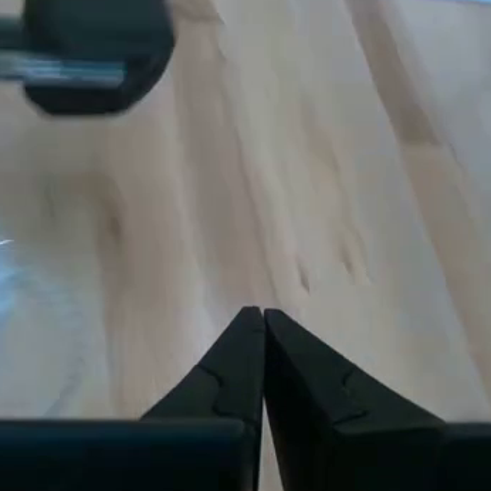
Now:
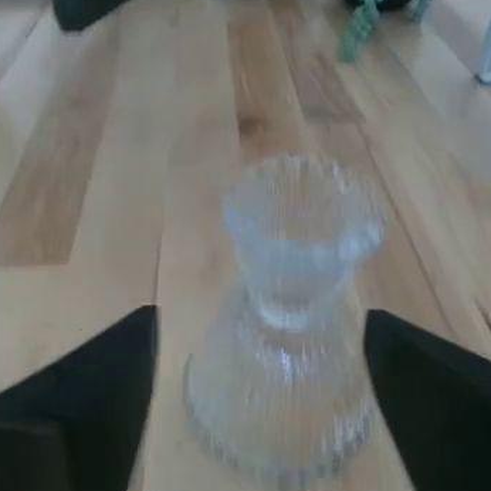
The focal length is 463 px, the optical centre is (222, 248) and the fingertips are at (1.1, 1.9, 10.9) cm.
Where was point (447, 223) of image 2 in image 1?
[285, 174]
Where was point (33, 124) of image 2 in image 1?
out of view
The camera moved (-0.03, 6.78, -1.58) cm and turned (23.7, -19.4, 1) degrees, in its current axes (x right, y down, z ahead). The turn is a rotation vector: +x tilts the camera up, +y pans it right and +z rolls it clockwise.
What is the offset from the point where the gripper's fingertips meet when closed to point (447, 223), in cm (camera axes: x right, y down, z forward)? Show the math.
In image 1: (285, 174)
Lens distortion: small
Without the rotation = (285, 174) rotated by (-23.7, 19.4, -1) degrees = (465, 371)
Parallax in y = 371 − 223 = 148 px
Pixels from centre = 371 − 248 = 123 px
Depth = (focal length × move down − pixels from centre × move ahead) / parallax = (463 × 6.78 − 123 × (-1.58)) / 148 = (3139.14 − (-194.34)) / 148 = 3333.48 / 148 = 22.5 cm
Right of the camera = (x − centre x) × depth / focal length = (447 − 222) × 22.5 / 463 = 10.9 cm
Down from the camera = (y − centre y) × depth / focal length = (223 − 248) × 22.5 / 463 = -1.2 cm
Offset = (right, down, depth) − fingertips = (10.9, -1.2, 22.5) − (1.1, 1.9, 10.9) = (9.8, -3.1, 11.6) cm
Between the fingers? no
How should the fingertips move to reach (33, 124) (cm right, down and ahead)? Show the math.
In image 1: out of view, so can't triangulate
Depth ≈ 30.4 cm
Right of the camera = (x − centre x) × depth / focal length = (33 − 222) × 30.4 / 463 = -12.4 cm
Down from the camera = (y − centre y) × depth / focal length = (124 − 248) × 30.4 / 463 = -8.1 cm
Offset = (right, down, depth) − fingertips = (-12.4, -8.1, 30.4) − (1.1, 1.9, 10.9) = (-13.5, -10.0, 19.5) cm
Between the fingers? no
